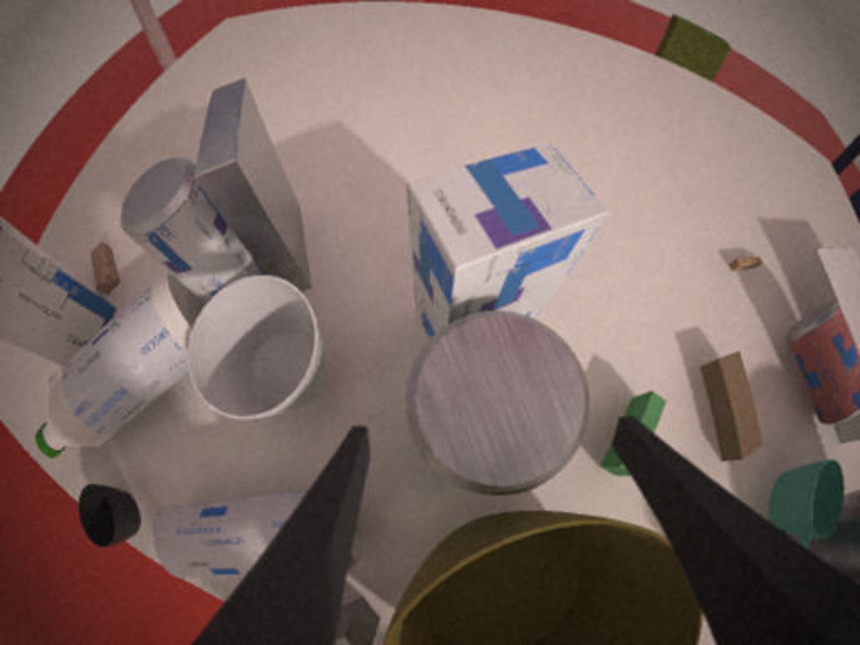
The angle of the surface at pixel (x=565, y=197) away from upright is 90 degrees.
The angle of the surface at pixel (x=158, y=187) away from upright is 90 degrees.
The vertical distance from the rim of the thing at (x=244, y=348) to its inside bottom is 6.3 cm.
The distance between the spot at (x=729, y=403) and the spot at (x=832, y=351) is 15.2 cm.
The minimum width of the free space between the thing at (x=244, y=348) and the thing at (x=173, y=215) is 0.6 cm.
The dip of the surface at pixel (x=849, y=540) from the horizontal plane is 84 degrees.
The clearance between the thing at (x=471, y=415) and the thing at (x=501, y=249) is 0.7 cm.
